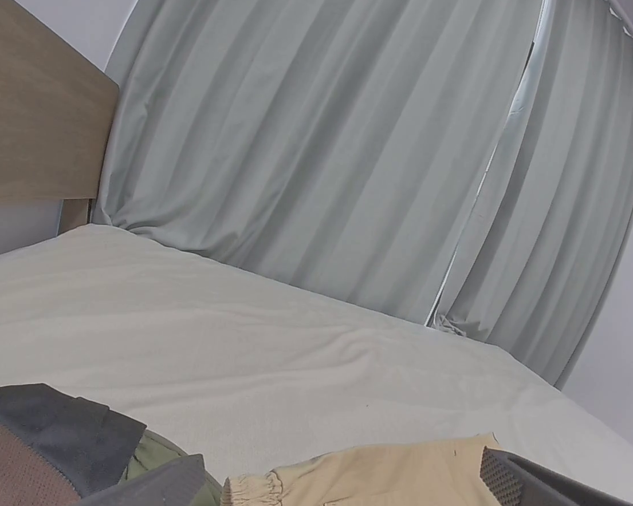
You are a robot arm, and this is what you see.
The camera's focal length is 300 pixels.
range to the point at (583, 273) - 138.9 centimeters
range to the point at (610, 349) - 133.7 centimeters
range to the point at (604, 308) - 145.9 centimeters
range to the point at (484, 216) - 124.4 centimeters
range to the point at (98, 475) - 13.6 centimeters
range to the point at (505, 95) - 116.4 centimeters
